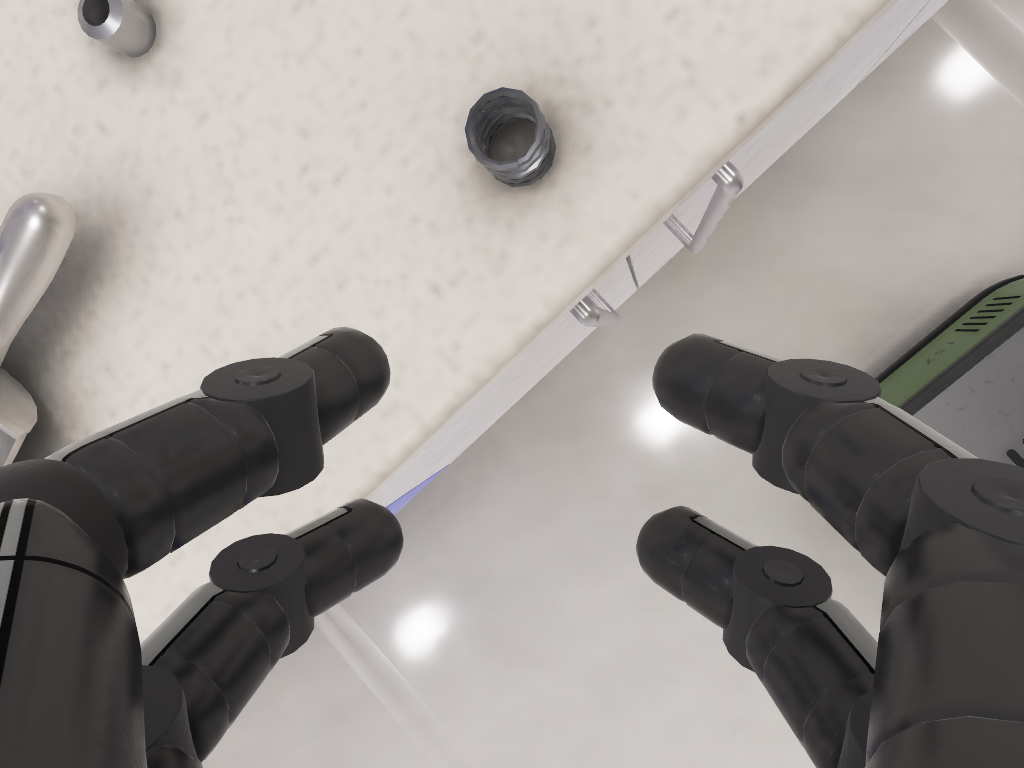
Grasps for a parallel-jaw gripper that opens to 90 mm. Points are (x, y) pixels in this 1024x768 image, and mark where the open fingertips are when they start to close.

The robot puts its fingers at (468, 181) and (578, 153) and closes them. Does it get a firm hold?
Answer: Yes

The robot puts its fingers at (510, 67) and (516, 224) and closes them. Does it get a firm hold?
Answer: Yes

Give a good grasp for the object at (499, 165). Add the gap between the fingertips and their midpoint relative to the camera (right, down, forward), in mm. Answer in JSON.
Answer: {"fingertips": [[463, 189], [571, 101]], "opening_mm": 49, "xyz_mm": [2, -84, 248]}

